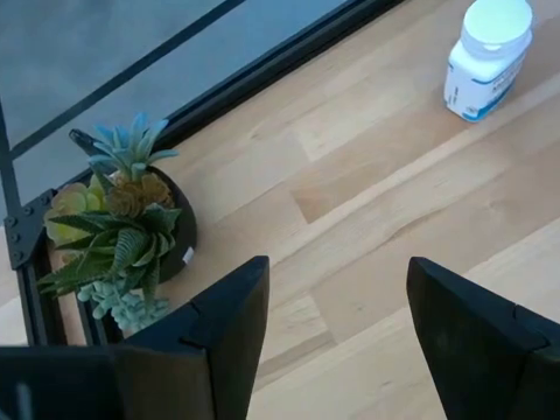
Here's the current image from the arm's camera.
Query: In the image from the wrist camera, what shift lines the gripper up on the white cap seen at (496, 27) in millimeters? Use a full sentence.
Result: In the plane normal to the approach direction, the tool must move to align with the white cap seen at (496, 27) by 109 mm right and 85 mm up.
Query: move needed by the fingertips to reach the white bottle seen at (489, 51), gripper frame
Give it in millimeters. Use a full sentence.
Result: The gripper-frame move from the fingertips to the white bottle seen at (489, 51) is 106 mm right, 71 mm up and 161 mm forward.
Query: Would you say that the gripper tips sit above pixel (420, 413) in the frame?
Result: Yes.
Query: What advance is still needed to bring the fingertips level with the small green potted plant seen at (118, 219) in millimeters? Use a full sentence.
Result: For the fingertips to be even with the small green potted plant seen at (118, 219), the arm must advance 132 mm.
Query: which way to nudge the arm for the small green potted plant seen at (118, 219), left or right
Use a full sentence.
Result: To line up with the small green potted plant seen at (118, 219), the gripper must shift left.
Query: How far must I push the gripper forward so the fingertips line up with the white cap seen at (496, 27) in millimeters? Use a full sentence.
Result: Along where the gripper points, the separation between its tips and the white cap seen at (496, 27) is 163 mm.
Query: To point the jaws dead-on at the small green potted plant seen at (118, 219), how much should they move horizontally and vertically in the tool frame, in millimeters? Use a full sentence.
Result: In the tool frame, pointing the fingers straight at the small green potted plant seen at (118, 219) calls for a shift of 132 mm left and 32 mm down.
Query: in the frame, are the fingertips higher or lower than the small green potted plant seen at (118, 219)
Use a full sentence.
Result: In the frame, the fingertips appear lower than the small green potted plant seen at (118, 219).
